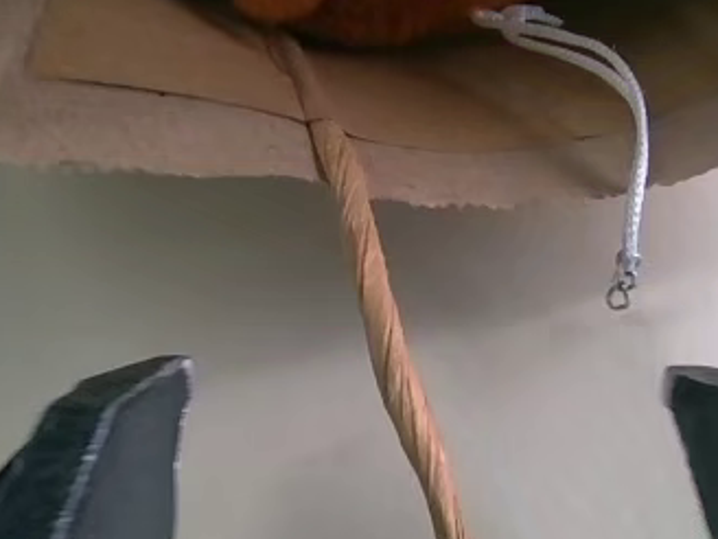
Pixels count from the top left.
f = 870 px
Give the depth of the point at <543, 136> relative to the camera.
0.157 metres

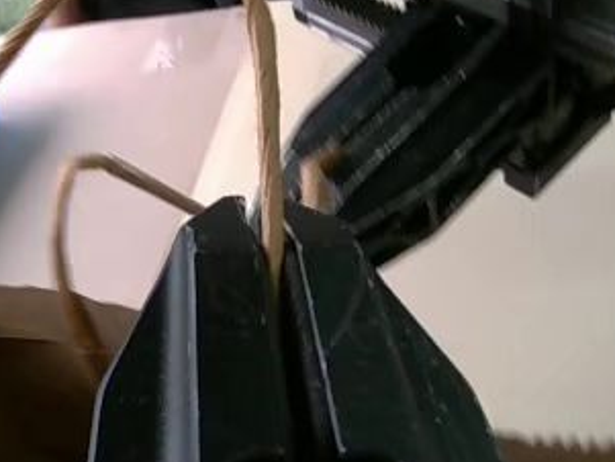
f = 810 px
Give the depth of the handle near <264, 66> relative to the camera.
0.085 metres

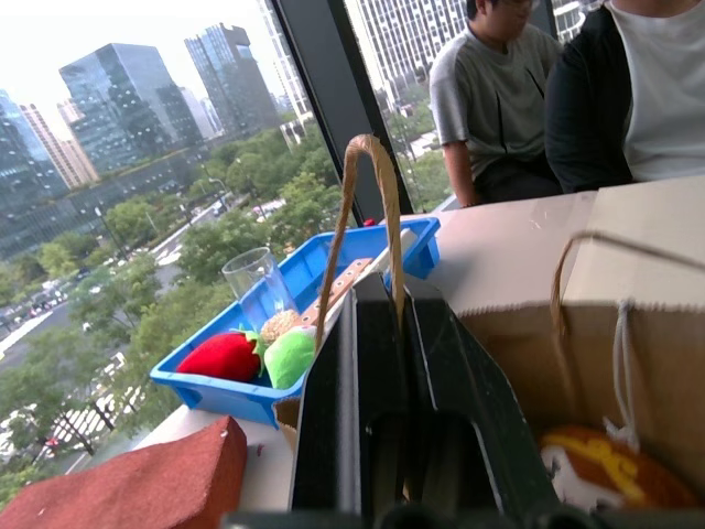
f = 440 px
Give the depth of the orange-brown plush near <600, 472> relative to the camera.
0.215 metres

